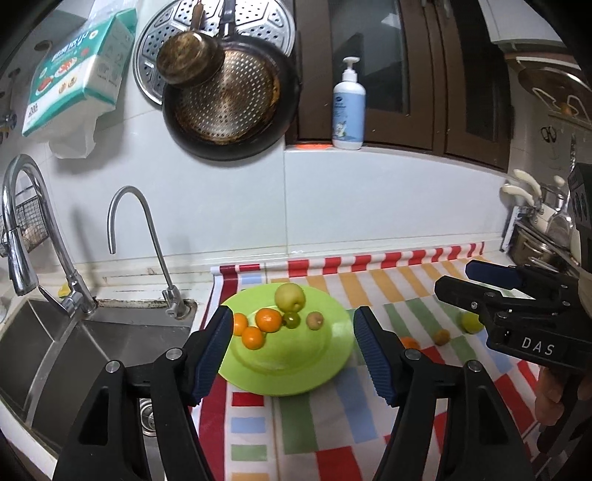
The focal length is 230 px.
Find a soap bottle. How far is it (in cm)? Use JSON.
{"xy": [348, 92], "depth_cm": 32.2}
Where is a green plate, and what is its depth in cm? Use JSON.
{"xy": [295, 361], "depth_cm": 28.5}
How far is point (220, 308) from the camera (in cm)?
11.3
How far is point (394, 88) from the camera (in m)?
0.38
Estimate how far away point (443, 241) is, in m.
0.49
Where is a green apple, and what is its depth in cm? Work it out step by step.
Position in the image: (291, 299)
Edge pixels: (274, 297), (305, 297)
Size in the image = 305 - 274 = 31 px
Real size ~ 4.9 cm
Distance = focal length * real size / size in the image = 230 * 4.9 / 31 = 36.4 cm
